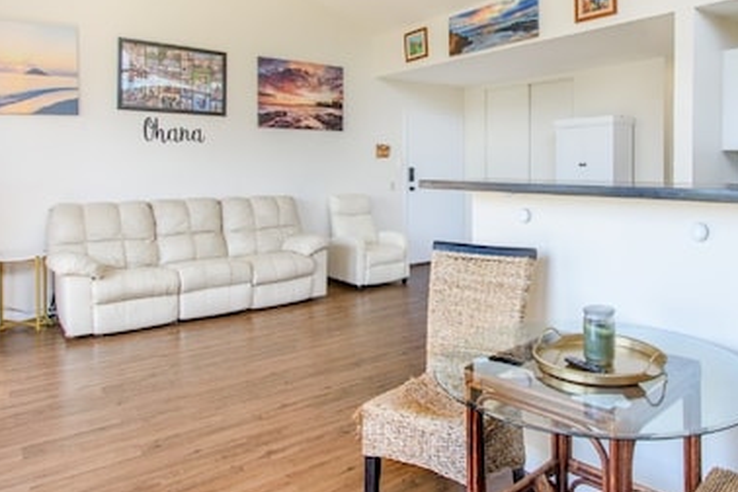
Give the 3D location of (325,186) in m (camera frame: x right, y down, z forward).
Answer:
(-0.46, -0.68, 6.45)

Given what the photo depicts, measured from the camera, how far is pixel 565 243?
2.02 metres

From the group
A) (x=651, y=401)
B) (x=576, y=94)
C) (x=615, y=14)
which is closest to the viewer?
(x=651, y=401)

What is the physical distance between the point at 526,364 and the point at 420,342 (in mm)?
2573

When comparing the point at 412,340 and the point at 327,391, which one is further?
the point at 412,340

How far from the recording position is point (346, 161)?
6.55m

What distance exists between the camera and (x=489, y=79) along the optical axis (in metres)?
6.47

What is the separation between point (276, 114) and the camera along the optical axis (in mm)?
6057

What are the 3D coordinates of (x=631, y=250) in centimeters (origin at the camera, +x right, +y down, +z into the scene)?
(89, 2, 181)

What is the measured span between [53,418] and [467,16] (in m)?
4.48

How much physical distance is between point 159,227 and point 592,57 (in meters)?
4.31

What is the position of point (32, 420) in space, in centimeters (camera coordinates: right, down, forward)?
(-163, 85, 314)

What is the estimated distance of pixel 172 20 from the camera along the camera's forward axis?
5450mm

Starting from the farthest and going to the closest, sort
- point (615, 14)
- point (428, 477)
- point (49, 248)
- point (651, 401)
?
point (49, 248) → point (615, 14) → point (428, 477) → point (651, 401)

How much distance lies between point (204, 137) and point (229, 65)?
769 mm

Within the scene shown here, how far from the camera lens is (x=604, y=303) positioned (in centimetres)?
191

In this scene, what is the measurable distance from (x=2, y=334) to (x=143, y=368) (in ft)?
5.32

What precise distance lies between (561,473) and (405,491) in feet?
2.14

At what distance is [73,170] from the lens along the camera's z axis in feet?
17.1

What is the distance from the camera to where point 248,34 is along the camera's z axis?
5.82 metres

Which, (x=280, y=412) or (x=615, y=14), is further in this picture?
(x=615, y=14)

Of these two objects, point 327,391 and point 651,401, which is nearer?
point 651,401

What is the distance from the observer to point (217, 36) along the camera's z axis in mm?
5664
